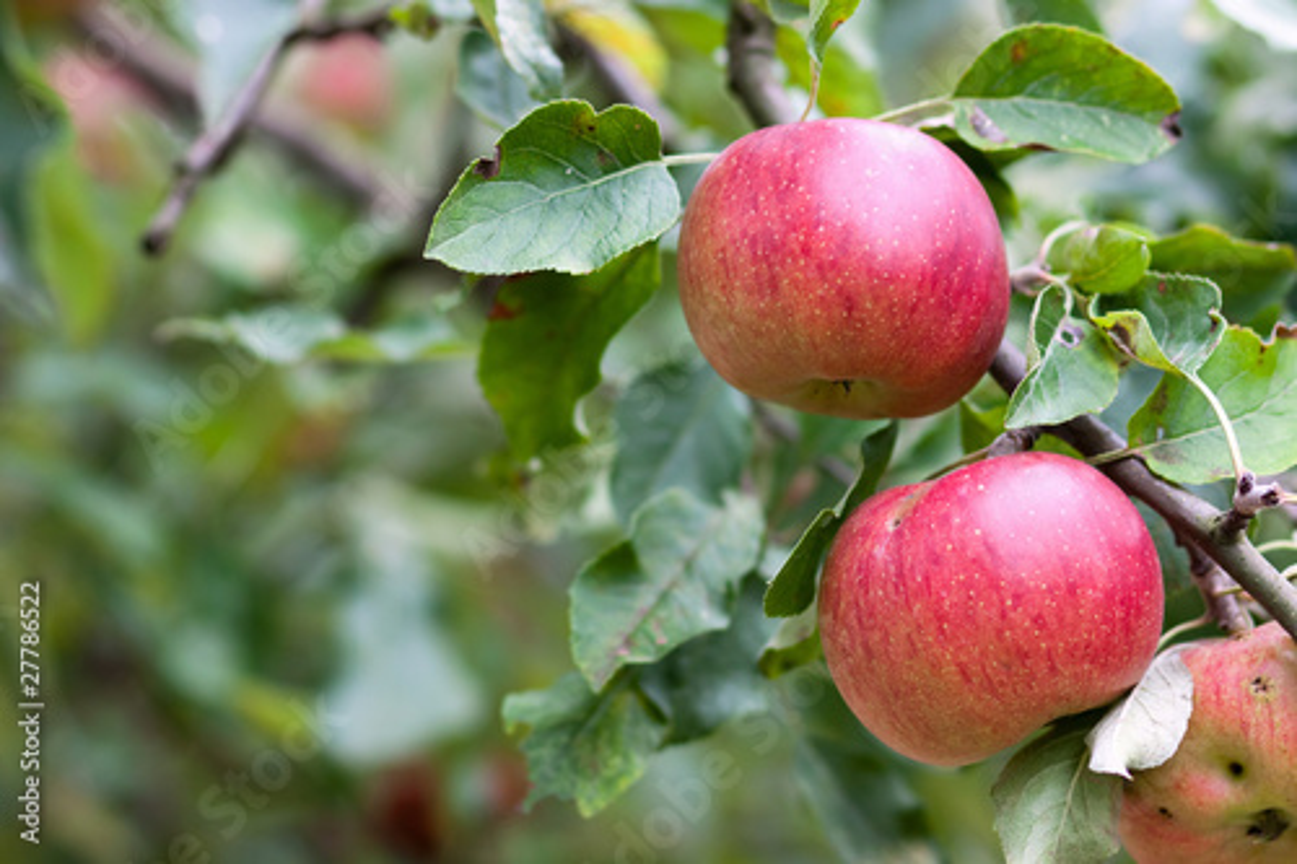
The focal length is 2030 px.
In reality, the ripe red apple at (989, 605) is 75 mm wide.
Along the camera's viewing axis, the ripe red apple at (989, 605) is 437 mm out.
The ripe red apple at (989, 605) lies at a distance from the apple stem at (1225, 426) of about 67 mm.
